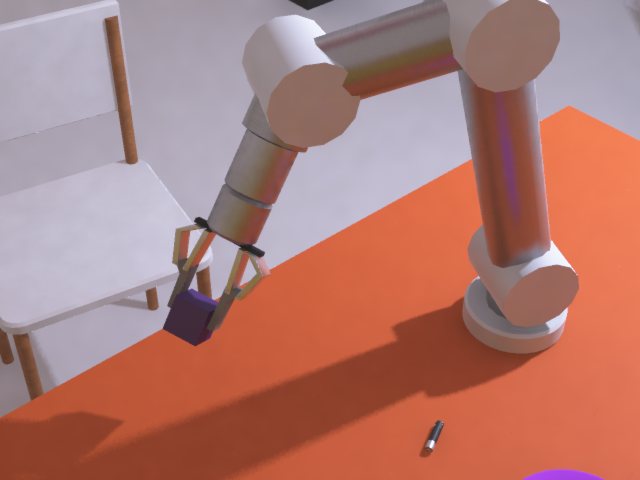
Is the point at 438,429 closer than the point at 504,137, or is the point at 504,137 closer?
the point at 504,137

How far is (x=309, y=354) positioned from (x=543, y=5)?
0.554m

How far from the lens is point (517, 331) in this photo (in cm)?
126.6

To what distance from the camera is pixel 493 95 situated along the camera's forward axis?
1.036m

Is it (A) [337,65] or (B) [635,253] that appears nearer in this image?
(A) [337,65]

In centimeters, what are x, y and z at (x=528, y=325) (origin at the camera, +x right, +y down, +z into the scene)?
(27.1, 11.1, 126.1)

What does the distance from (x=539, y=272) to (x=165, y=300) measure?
4.909 ft

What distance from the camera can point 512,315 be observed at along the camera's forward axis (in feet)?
4.064

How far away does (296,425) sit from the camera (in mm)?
1189

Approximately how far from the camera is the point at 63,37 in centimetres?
196.3

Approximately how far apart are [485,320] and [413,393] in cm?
14.3

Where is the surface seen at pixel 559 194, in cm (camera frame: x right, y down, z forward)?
(38.4, -7.3, 155.4)

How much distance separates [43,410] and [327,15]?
2827 mm

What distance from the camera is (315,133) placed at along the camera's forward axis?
1.068 m

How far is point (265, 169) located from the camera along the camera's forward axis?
1080mm

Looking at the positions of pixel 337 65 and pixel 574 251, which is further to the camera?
pixel 574 251

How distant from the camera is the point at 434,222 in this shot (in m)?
1.498

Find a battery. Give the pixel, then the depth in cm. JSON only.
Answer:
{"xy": [434, 436], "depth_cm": 116.3}
